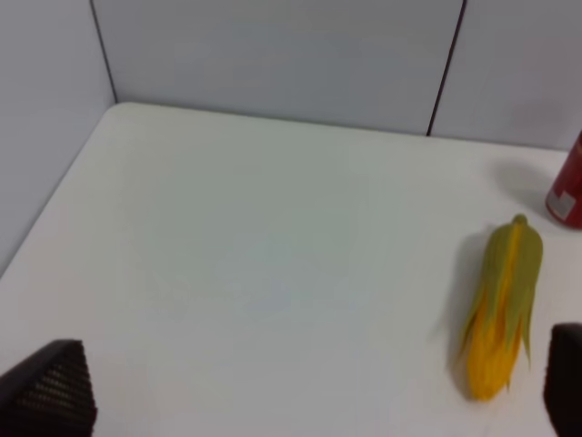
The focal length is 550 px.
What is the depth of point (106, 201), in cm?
52.8
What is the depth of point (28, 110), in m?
0.486
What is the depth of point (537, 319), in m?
0.453
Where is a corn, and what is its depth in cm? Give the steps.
Location: (500, 305)
Endpoints: (472, 304), (532, 311)
Apparent span = √((532 - 472)² + (311 - 304)²) = 60 px
True span ≈ 4.5 cm
Distance from the camera = focal length × true span / apparent span = 550 × 4.5 / 60 = 41.2 cm
